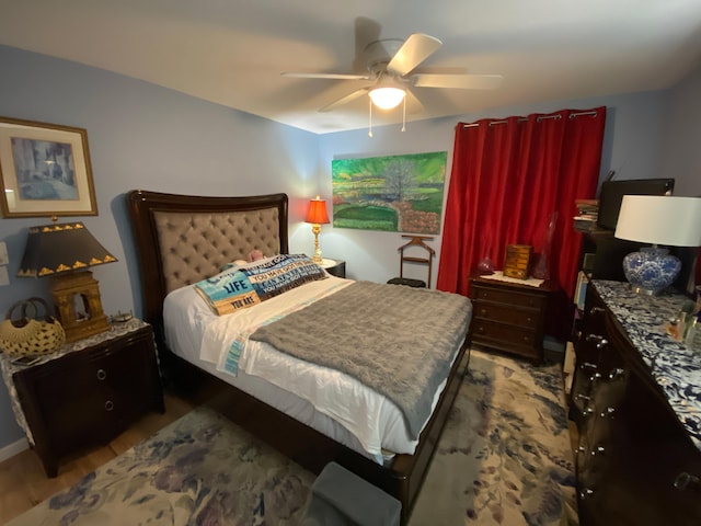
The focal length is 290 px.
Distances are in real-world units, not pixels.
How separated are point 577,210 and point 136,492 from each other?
367 cm

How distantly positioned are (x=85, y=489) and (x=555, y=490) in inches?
98.9

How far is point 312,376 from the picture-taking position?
1415 millimetres

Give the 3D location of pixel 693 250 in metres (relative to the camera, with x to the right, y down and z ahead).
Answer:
(1.96, -0.07, 1.68)

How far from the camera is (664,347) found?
3.45 ft

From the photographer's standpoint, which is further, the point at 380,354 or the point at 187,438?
the point at 187,438

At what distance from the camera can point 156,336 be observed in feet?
7.54

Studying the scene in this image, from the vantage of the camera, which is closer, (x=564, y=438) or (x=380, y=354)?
(x=380, y=354)

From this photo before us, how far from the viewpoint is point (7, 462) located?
1.73 m

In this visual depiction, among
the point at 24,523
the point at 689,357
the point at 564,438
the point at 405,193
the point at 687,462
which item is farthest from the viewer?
the point at 405,193

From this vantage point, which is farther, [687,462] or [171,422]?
[171,422]

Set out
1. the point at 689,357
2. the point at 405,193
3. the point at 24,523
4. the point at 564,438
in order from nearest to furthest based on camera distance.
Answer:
the point at 689,357 → the point at 24,523 → the point at 564,438 → the point at 405,193

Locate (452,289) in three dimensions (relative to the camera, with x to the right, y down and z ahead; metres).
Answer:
(1.12, 0.29, 3.21)

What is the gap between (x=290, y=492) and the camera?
5.12 ft

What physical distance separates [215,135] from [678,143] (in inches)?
141

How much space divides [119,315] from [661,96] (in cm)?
430

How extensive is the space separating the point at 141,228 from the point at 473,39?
2429 millimetres

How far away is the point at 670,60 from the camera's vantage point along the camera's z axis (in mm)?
1777

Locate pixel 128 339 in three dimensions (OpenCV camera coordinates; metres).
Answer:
(-1.41, 0.48, 1.86)

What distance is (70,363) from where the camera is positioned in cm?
162

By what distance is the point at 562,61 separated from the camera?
71.4 inches

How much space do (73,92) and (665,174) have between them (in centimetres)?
412

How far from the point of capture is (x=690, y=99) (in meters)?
1.93
